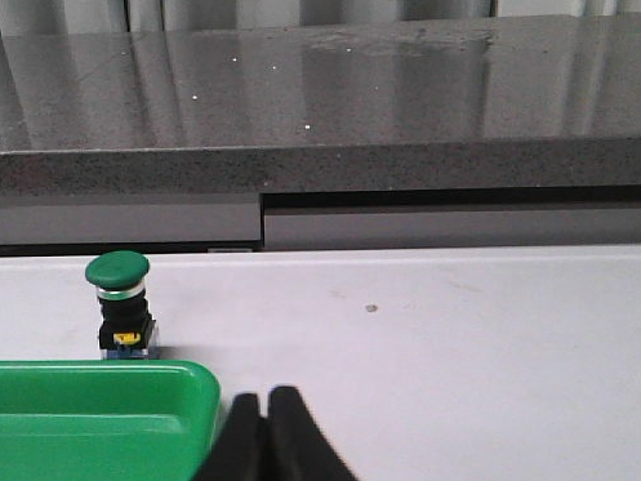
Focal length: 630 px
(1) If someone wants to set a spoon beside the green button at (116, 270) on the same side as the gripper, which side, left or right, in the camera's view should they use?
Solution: right
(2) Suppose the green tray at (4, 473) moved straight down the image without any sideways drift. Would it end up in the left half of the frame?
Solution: yes
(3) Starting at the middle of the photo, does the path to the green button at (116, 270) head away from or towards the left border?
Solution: towards
